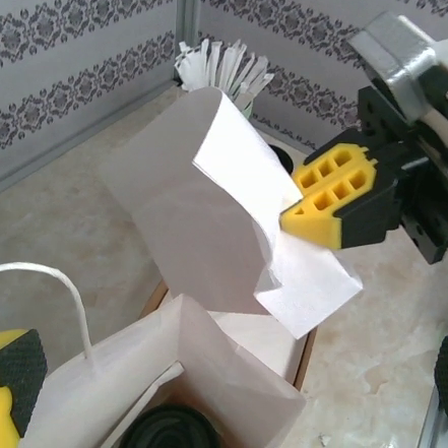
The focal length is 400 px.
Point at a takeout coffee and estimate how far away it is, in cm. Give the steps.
Pixel: (168, 431)
Edges: (130, 425), (212, 425)
Span in pixels = 212 − 130 = 82 px
Real span ≈ 7.3 cm
Depth = focal length × real span / span in pixels = 400 × 7.3 / 82 = 35.6 cm
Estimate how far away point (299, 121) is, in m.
0.90
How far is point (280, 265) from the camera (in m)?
0.25
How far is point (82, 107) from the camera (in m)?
0.77
